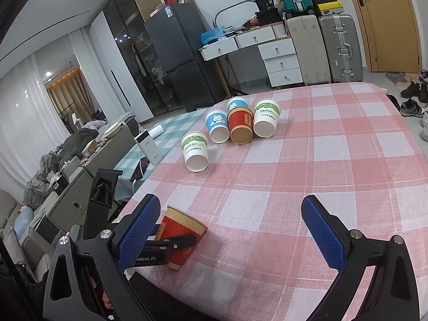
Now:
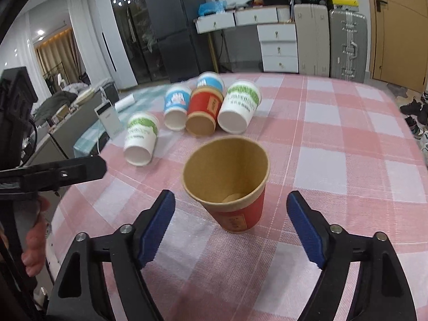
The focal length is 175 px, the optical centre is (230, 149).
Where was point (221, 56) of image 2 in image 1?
[229, 79]
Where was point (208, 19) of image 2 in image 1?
[213, 46]
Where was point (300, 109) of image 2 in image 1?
[309, 112]
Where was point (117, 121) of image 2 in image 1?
[155, 147]
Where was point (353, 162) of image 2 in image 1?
[352, 139]
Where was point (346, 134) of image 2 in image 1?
[345, 122]
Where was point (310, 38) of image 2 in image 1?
[307, 48]
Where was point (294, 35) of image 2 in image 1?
[293, 48]
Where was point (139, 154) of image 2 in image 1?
[200, 161]
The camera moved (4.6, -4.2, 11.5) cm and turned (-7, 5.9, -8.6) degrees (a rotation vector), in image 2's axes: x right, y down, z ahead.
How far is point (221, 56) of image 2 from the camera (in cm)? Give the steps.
Match in image 1: (229, 79)
Lens distortion: too large to triangulate
Estimated depth ≈ 203.0 cm
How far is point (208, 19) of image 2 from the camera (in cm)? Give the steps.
Match in image 1: (213, 46)
Lens distortion: too large to triangulate
Estimated depth ≈ 134.9 cm
